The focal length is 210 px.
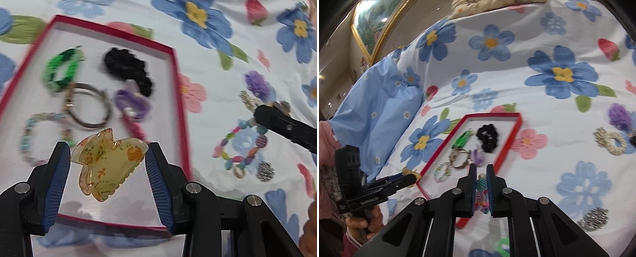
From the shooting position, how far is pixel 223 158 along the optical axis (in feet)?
1.037

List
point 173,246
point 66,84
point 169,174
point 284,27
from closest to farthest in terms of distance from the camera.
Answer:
point 169,174, point 173,246, point 66,84, point 284,27

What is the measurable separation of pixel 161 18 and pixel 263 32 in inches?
18.70

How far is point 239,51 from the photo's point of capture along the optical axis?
0.571 metres

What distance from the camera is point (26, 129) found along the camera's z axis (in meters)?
0.193

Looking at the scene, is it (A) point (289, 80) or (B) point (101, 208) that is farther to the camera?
(A) point (289, 80)

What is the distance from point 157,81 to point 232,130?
15.7 centimetres

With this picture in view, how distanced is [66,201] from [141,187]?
0.081 m

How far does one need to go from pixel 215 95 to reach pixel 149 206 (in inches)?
9.77

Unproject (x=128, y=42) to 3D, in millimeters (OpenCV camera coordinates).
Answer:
(-48, -144, 335)

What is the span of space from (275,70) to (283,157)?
0.418 m

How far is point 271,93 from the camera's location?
1.716 ft

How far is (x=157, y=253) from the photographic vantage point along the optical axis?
16.5 centimetres

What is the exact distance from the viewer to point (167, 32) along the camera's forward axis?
407mm

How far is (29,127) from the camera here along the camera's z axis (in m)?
0.195

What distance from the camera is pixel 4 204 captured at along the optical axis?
59 millimetres

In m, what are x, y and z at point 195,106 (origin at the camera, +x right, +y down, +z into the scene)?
(0.062, -0.035, 0.346)

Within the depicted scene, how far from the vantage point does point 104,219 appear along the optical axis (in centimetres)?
19.1

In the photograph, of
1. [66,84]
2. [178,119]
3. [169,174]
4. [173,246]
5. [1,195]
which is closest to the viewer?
[1,195]

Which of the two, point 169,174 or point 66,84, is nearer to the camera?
point 169,174

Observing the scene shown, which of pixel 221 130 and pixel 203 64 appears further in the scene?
pixel 203 64

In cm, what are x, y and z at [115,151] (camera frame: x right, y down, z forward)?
(-2.3, 1.2, 11.2)

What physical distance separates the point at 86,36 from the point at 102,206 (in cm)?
25.7
